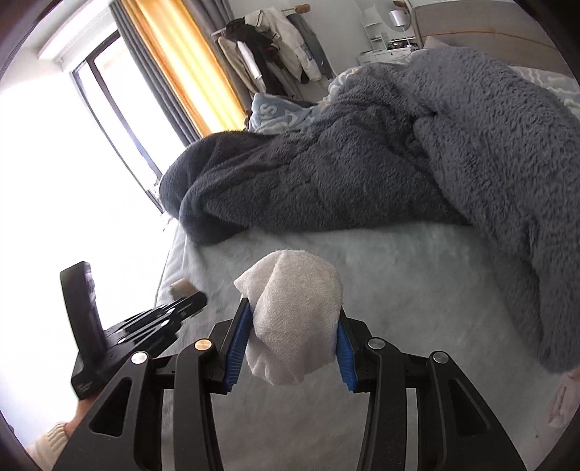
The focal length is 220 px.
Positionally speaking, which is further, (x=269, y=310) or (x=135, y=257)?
(x=135, y=257)

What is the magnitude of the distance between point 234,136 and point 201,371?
0.445 m

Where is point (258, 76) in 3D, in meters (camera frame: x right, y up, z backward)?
(-0.237, 1.264, -1.315)

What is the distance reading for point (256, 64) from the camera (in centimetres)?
124.4

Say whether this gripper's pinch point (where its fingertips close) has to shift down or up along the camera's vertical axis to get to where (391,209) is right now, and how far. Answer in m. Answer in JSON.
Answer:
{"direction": "up", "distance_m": 0.076}

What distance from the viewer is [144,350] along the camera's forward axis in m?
0.128

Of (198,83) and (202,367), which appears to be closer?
(202,367)

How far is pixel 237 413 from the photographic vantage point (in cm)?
15.5

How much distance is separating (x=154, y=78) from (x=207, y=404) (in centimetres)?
215.1

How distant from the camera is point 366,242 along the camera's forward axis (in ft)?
0.855

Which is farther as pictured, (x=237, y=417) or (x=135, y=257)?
(x=135, y=257)

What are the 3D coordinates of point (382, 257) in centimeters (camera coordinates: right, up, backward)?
(10.3, -1.5, -23.1)

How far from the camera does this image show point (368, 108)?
28.8 cm

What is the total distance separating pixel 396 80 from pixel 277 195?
24.3 cm

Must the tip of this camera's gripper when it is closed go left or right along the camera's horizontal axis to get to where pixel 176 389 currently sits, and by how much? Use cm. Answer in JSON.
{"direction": "left", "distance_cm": 3.6}

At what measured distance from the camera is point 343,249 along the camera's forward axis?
26.7 centimetres

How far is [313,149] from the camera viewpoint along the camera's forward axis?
1.046 ft

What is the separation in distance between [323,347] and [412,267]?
0.160 m

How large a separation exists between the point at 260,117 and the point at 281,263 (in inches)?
26.85

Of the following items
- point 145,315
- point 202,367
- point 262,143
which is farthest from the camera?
point 262,143

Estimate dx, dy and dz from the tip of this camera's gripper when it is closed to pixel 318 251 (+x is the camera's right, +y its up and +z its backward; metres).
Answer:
(0.036, 0.027, -0.155)

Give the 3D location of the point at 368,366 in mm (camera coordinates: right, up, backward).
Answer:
(28, -43, -67)

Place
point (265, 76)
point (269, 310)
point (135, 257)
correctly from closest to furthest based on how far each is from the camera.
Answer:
point (269, 310), point (265, 76), point (135, 257)

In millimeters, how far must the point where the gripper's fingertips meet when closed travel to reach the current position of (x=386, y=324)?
101

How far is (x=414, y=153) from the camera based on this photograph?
249 mm

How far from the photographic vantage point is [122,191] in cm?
166.4

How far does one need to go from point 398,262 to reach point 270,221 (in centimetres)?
18.0
